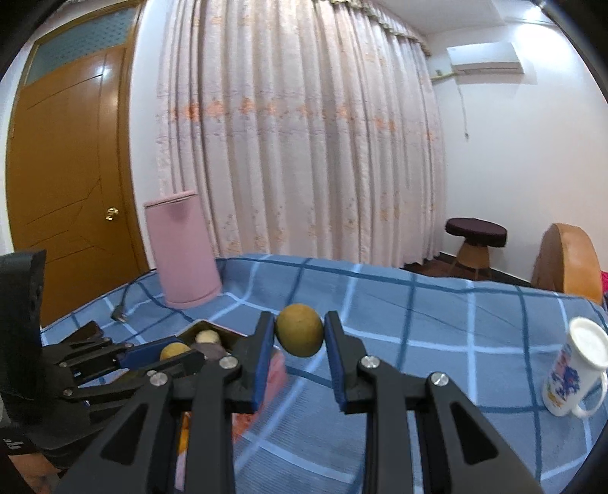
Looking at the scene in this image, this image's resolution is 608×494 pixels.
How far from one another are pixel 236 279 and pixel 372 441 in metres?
0.48

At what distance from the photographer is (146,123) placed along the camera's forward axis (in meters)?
0.80

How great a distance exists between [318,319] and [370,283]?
0.922ft

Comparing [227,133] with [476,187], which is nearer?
[227,133]

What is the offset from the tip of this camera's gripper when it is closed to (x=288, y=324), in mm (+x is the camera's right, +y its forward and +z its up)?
(-5, -16, 4)

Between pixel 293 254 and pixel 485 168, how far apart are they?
208.9 cm

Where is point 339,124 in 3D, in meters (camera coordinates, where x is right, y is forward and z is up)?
(0.257, 1.204, 0.816)

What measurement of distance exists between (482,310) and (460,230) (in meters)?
1.70

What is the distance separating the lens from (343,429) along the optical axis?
0.608 feet

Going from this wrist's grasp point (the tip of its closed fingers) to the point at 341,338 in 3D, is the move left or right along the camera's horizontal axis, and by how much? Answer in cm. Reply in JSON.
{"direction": "right", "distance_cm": 1.8}

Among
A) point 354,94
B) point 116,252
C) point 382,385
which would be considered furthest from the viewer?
point 354,94

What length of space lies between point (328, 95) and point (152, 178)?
43.65 inches

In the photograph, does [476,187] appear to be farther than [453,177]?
No

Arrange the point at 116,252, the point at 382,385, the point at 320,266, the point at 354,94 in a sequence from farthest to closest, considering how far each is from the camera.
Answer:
the point at 354,94
the point at 116,252
the point at 320,266
the point at 382,385

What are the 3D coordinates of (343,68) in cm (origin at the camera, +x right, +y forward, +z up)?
(31.1, 113.4, 127.4)

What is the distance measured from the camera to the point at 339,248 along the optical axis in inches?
60.02

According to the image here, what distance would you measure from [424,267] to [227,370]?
2429mm

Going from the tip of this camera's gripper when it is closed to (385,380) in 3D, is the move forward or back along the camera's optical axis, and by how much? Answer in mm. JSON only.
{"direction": "back", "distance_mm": 63}

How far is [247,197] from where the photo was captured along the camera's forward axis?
1110mm

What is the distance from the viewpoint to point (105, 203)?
798 mm

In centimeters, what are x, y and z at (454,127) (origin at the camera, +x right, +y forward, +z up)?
(162.4, 169.3, 137.7)

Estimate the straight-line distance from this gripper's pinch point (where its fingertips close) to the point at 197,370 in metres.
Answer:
0.09

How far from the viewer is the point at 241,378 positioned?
2.89 inches

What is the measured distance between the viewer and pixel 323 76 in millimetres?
1108

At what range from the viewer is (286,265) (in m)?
0.46

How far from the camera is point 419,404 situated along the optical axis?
0.205ft
